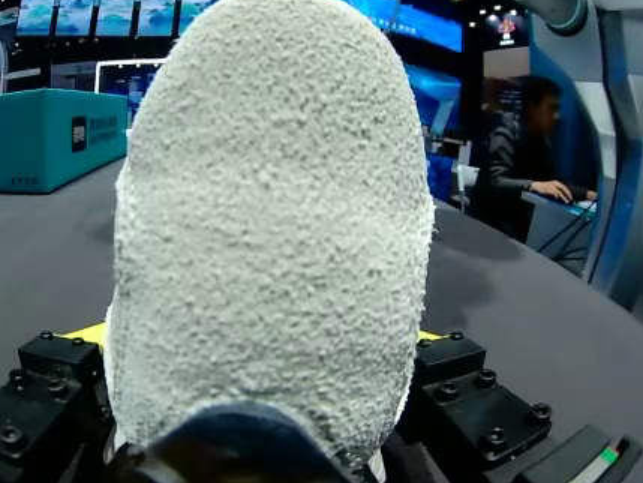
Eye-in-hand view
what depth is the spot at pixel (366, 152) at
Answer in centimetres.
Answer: ~5.6 cm
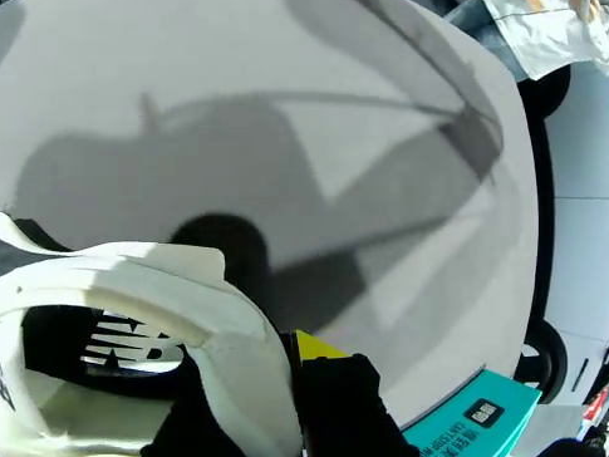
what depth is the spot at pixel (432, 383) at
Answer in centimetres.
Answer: ~29.1 cm
